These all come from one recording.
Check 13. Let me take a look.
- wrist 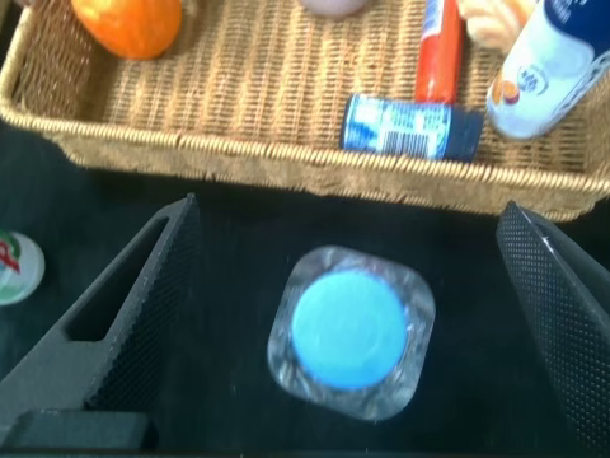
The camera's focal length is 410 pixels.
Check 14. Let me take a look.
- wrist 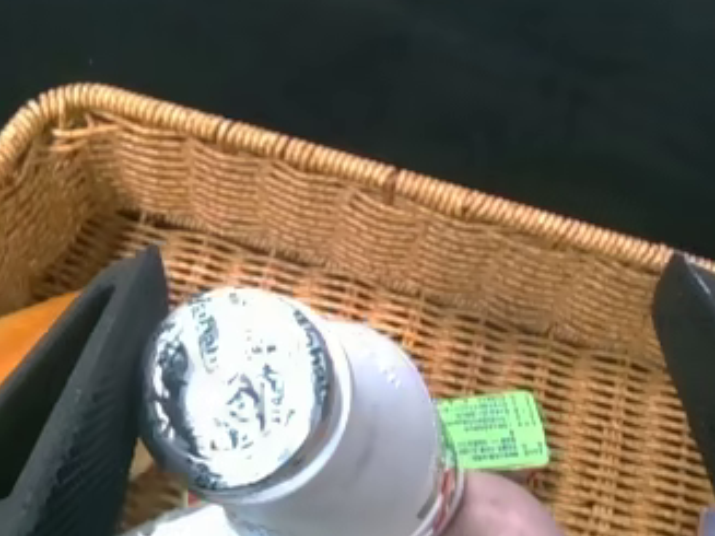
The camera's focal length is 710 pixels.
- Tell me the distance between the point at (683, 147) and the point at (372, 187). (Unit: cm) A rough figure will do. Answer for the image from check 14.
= 20
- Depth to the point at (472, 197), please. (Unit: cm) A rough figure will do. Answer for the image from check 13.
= 26
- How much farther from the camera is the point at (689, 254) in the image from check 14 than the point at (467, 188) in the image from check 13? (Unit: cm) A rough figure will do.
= 9
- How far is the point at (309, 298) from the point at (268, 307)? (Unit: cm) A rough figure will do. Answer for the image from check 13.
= 18
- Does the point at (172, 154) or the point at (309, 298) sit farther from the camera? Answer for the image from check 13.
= point at (172, 154)
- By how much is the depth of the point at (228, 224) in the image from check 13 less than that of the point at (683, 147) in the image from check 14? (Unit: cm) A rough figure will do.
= 7
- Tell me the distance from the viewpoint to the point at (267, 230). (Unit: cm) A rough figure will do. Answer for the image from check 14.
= 30
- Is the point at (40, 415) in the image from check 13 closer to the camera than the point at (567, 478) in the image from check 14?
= yes
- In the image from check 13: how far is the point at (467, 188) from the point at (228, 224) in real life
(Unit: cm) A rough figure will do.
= 17
